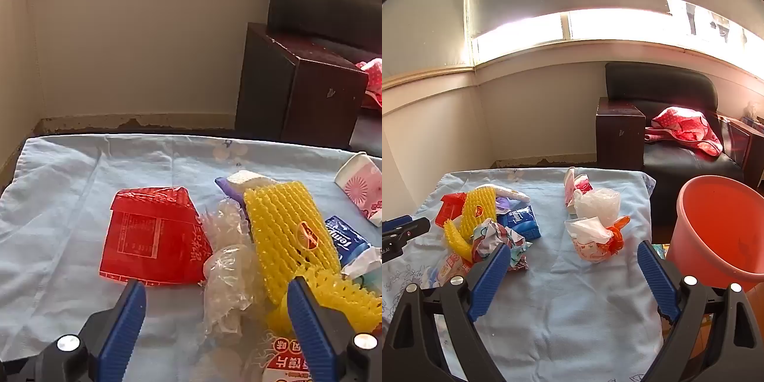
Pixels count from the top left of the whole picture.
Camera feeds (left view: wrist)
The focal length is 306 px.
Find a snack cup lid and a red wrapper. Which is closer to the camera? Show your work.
Snack cup lid: pixel (286, 381), depth ≈ 14.1 cm
Red wrapper: pixel (152, 238), depth ≈ 22.2 cm
Compare the depths: 14.1 < 22.2
Closer: snack cup lid
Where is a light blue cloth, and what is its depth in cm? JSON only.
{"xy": [33, 268], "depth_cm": 21.3}
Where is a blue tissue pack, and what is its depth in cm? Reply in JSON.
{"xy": [344, 240], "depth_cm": 23.8}
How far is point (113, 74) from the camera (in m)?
1.228
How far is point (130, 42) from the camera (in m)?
1.126
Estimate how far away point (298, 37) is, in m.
0.899
